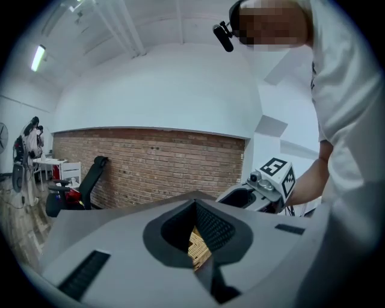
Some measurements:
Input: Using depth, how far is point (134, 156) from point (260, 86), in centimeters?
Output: approx 167.9 cm
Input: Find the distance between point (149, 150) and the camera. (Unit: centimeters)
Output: The camera is 102.1 cm from point (149, 150).
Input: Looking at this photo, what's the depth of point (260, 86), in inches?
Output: It's roughly 27.6 in from the lens.
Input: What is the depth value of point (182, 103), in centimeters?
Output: Its depth is about 90.0 cm.
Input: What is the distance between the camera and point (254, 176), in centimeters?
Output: Point (254, 176) sits about 19.6 cm away.
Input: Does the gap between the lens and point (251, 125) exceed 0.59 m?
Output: yes
